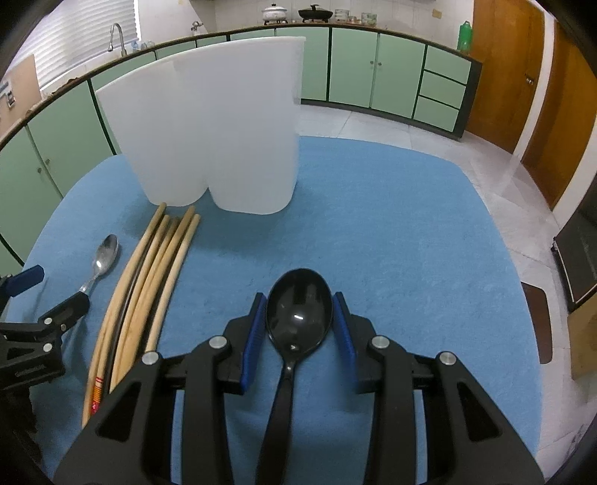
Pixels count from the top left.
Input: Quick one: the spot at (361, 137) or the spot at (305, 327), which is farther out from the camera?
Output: The spot at (361, 137).
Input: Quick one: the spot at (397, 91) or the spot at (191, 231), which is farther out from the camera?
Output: The spot at (397, 91).
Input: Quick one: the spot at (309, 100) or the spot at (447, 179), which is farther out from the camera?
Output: The spot at (309, 100).
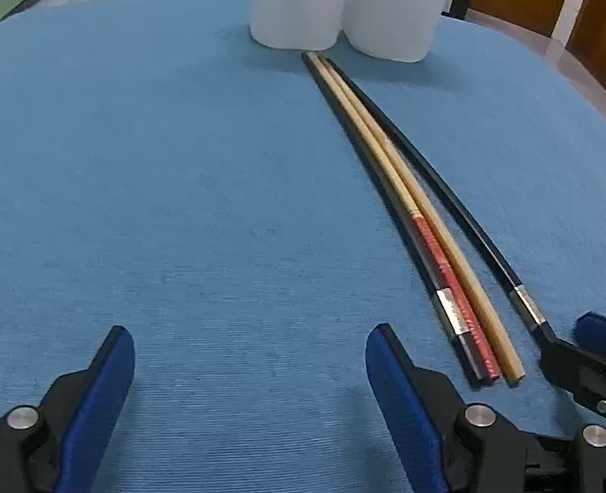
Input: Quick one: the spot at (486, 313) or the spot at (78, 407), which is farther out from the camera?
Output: The spot at (486, 313).
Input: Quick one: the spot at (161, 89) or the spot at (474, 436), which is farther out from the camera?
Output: The spot at (161, 89).
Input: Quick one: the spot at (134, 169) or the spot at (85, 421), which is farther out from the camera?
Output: The spot at (134, 169).
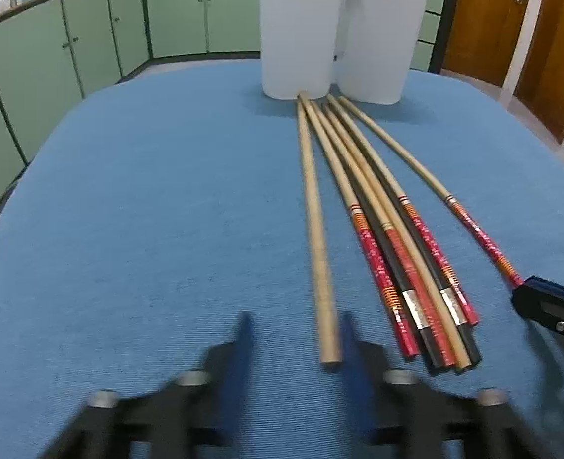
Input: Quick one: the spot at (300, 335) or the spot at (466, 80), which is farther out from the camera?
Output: The spot at (466, 80).
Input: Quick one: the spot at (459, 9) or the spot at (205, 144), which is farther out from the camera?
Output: The spot at (459, 9).
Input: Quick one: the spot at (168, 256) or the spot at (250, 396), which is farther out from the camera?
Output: The spot at (168, 256).
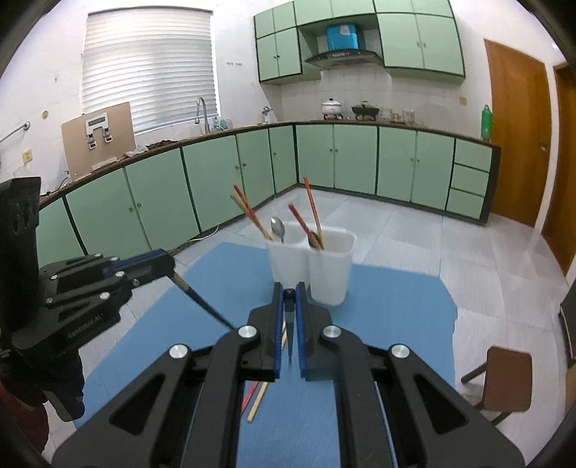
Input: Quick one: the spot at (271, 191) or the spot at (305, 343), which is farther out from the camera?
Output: The spot at (271, 191).
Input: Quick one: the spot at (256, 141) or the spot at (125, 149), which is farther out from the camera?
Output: The spot at (256, 141).
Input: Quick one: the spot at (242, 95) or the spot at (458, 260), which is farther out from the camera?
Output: The spot at (242, 95).
